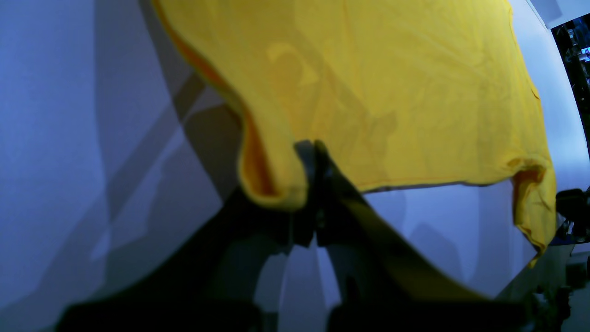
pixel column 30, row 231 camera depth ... 3 inches
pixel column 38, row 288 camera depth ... 3 inches
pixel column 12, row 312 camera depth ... 3 inches
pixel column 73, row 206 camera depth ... 3 inches
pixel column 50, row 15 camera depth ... 3 inches
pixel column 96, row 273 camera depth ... 3 inches
